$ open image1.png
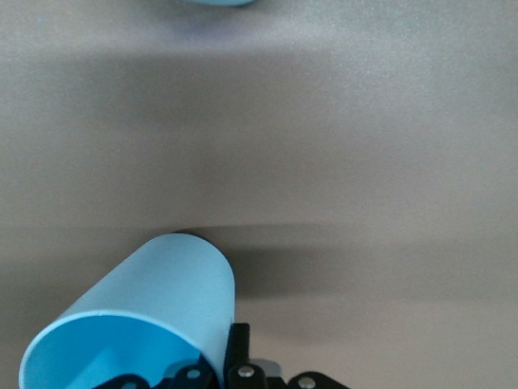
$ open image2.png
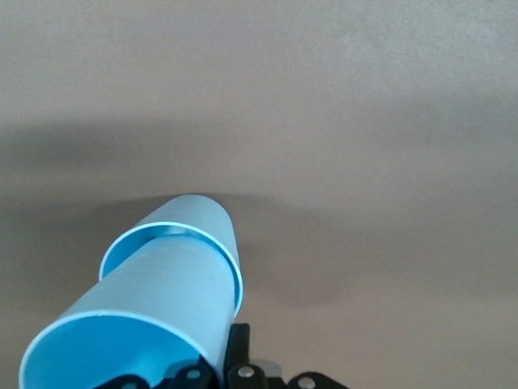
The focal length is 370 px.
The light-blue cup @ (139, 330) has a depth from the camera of 186 mm.
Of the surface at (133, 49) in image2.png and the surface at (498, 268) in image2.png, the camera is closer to the surface at (133, 49) in image2.png.
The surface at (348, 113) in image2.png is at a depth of 247 mm.
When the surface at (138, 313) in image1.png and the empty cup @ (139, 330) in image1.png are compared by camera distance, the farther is the empty cup @ (139, 330) in image1.png.
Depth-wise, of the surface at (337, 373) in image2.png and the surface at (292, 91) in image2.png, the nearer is the surface at (292, 91) in image2.png.
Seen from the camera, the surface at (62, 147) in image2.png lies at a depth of 251 mm.
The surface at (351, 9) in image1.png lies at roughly 164 mm from the camera.
